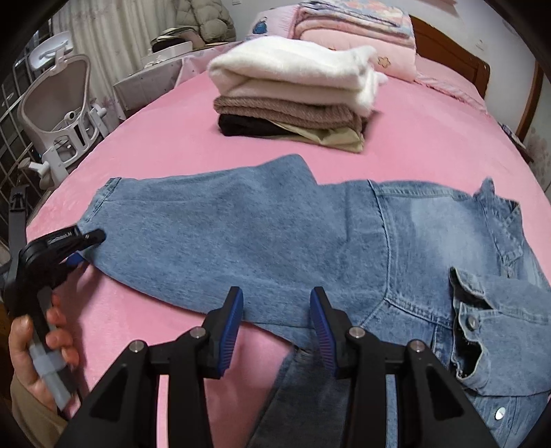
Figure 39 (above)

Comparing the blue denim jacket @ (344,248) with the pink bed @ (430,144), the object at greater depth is the pink bed.
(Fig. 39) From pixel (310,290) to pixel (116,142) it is 604 mm.
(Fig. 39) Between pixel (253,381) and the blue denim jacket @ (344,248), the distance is 134 mm.
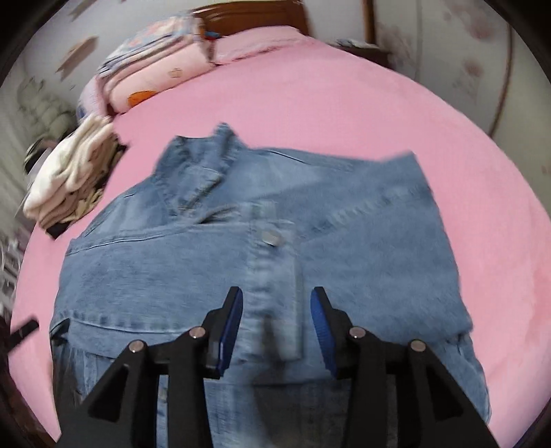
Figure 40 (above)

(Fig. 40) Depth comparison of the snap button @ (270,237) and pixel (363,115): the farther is pixel (363,115).
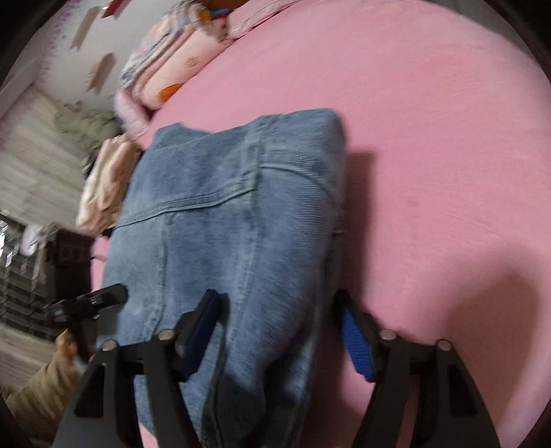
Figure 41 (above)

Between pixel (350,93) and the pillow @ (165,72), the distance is 1167 mm.
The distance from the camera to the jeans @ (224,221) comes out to 106 mm.
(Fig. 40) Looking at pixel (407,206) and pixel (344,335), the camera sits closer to pixel (344,335).
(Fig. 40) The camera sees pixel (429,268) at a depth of 136 mm.
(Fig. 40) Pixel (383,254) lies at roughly 159 mm from the camera.
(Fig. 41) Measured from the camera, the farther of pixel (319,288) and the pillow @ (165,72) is the pillow @ (165,72).
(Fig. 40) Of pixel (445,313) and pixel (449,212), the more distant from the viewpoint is pixel (449,212).
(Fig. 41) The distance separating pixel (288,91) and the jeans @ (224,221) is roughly 186 mm.
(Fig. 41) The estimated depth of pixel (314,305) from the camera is 85 mm.
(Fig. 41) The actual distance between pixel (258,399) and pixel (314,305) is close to 51 mm.
